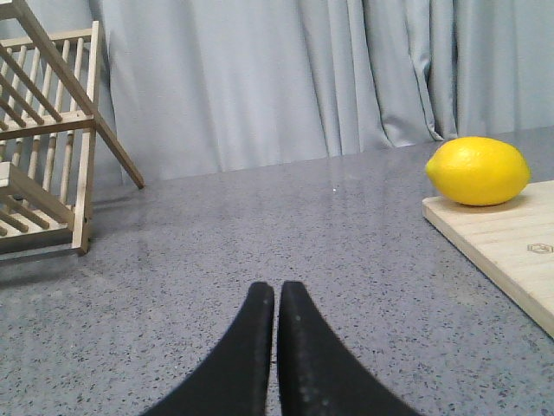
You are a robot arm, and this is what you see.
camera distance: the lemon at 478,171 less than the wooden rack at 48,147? Yes
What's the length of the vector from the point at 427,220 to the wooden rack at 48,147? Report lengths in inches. Just about 20.0 in.
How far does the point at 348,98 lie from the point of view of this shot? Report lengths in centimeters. About 73.8 cm from the camera.
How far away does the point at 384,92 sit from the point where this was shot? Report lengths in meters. 0.745 m from the camera.
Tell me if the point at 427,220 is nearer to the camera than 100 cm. Yes
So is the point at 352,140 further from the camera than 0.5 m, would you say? Yes
